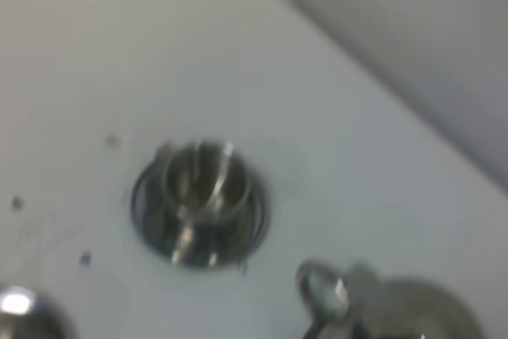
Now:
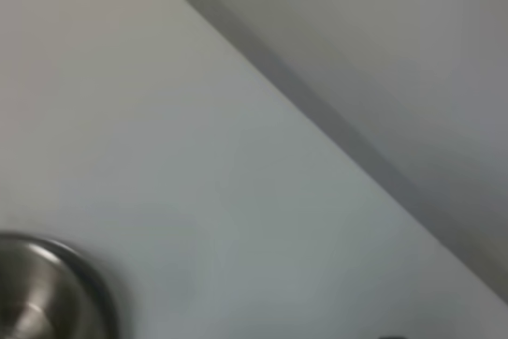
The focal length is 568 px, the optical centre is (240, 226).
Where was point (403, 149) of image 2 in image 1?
[448, 107]
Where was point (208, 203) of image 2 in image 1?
[312, 140]
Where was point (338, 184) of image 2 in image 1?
[399, 128]
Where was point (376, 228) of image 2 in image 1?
[426, 155]
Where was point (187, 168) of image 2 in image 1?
[298, 119]
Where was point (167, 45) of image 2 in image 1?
[284, 46]
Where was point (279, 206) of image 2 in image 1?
[358, 142]
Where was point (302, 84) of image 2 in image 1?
[376, 69]
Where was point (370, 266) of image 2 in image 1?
[421, 178]
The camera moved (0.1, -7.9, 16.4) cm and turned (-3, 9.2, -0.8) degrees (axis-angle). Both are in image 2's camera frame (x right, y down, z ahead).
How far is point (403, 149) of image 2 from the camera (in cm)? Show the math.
Match in image 1: (448, 107)
Lens distortion: small
With the camera's turn undone = (448, 107) rotated by (3, -9.2, 0.8) degrees = (353, 84)
Shift in y = 84 − 149 = -65 px
Pixels from centre = 84 − 226 = -142 px
Depth = (focal length × move down − pixels from centre × move ahead) / shift = (568 × (-7.9) − (-142) × 16.4) / (-65) = (-4487.2 − (-2328.8)) / (-65) = -2158.4 / (-65) = 33.2 cm
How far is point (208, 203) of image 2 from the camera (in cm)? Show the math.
Match in image 1: (312, 140)
Lens distortion: small
With the camera's turn undone = (312, 140) rotated by (3, -9.2, 0.8) degrees = (222, 110)
Shift in y = 110 − 203 = -93 px
Pixels from centre = 110 − 226 = -116 px
Depth = (focal length × move down − pixels from centre × move ahead) / shift = (568 × (-7.9) − (-116) × 16.4) / (-93) = (-4487.2 − (-1902.4)) / (-93) = -2584.8 / (-93) = 27.8 cm
